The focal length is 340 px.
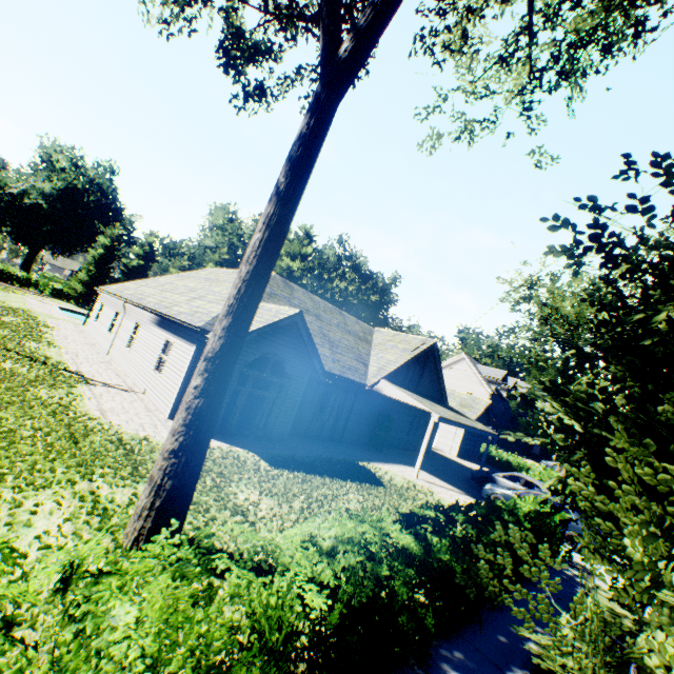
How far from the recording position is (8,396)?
29.6 feet

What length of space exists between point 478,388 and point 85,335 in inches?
1746

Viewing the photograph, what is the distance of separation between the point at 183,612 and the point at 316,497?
6766 mm

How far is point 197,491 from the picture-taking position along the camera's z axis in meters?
7.69

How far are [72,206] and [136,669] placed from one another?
69.1 metres

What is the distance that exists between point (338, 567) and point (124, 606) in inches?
84.6

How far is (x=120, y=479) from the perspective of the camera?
692 centimetres

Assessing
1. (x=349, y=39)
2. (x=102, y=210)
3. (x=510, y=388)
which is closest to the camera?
(x=349, y=39)

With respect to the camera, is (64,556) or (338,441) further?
(338,441)

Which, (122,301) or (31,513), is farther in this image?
(122,301)

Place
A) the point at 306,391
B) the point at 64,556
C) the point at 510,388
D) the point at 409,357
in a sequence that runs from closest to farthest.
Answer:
the point at 64,556, the point at 306,391, the point at 409,357, the point at 510,388

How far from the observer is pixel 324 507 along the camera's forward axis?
9.35 m

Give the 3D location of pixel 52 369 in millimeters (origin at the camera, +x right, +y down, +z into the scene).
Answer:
(-10923, 1232, 12922)

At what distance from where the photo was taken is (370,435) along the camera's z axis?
20438 mm

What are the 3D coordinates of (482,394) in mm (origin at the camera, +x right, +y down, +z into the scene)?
(19909, 7834, 46000)

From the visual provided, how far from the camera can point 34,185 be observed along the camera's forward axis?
55062 millimetres

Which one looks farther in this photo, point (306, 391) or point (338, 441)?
point (338, 441)

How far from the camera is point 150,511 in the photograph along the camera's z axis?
5.22 meters

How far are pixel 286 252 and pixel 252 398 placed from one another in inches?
1799

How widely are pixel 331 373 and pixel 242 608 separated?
12.4m

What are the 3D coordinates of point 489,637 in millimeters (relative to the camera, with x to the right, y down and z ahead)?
(2729, 5391, 6043)

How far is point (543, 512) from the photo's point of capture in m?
3.65

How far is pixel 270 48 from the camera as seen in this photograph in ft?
28.2
